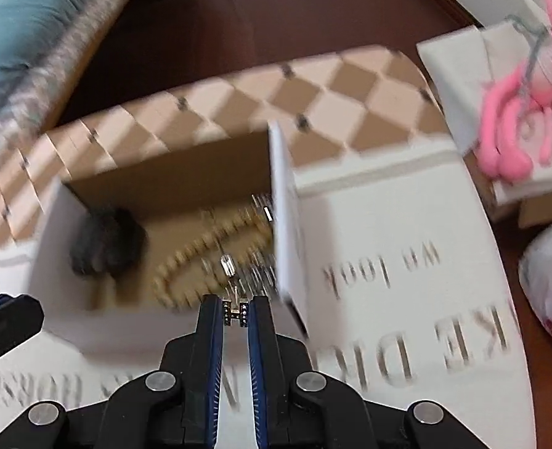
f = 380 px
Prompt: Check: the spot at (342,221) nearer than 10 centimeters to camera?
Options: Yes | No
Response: No

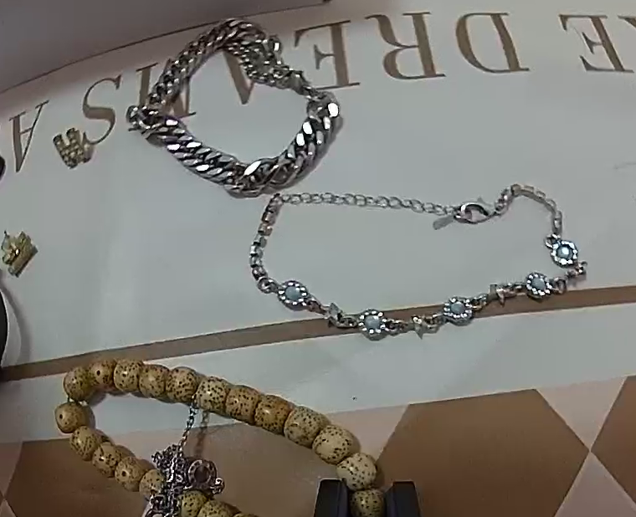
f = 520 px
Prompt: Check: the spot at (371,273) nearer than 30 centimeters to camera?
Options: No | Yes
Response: Yes

